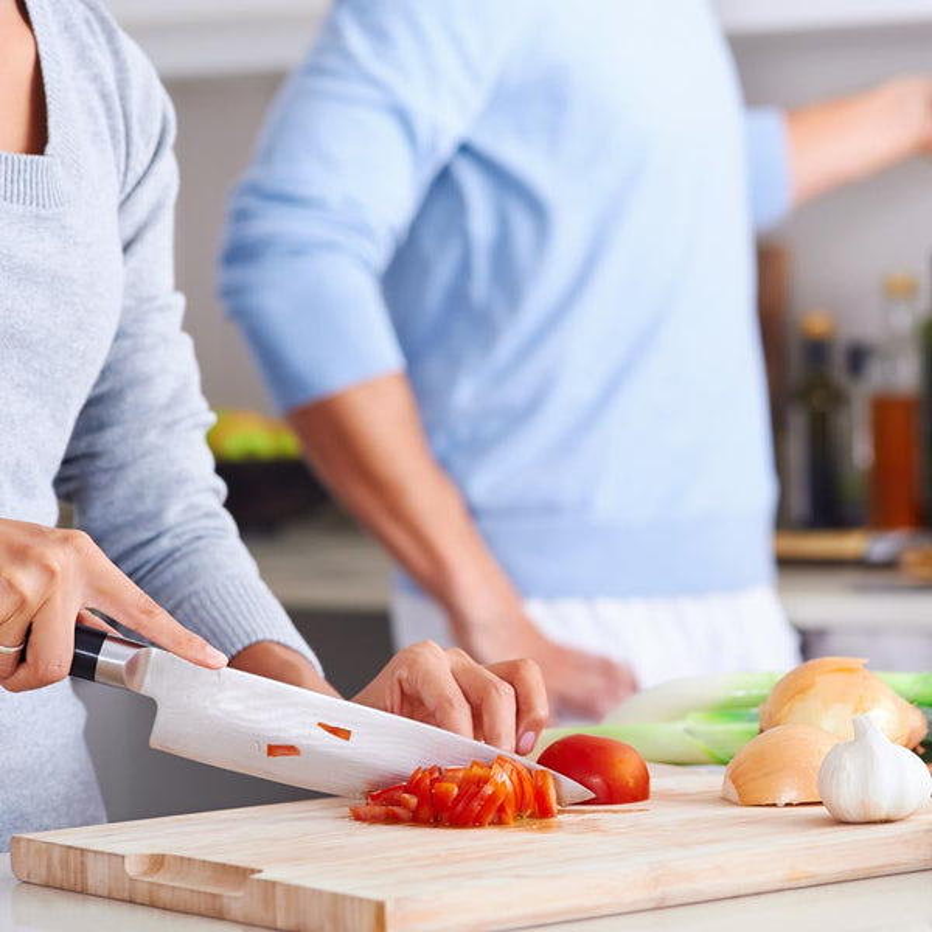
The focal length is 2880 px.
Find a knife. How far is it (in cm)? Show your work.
Location: (280, 723)
Endpoints: (70, 671), (587, 797)
Span in the image = √((587 - 70)² + (797 - 671)²) = 532 px
Actual span ≈ 25.0 cm
Distance = focal length × actual span / span in the image = 2880 × 25.0 / 532 = 135.3 cm
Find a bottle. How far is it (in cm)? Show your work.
Location: (898, 413)
Endpoints: (892, 528), (901, 274)
Span in the image = √((901 - 892)² + (528 - 274)²) = 254 px
Actual span ≈ 25.7 cm
Distance = focal length × actual span / span in the image = 2880 × 25.7 / 254 = 291.4 cm
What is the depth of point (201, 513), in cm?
155.2
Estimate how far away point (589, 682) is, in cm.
205.4
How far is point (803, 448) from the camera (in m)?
3.034
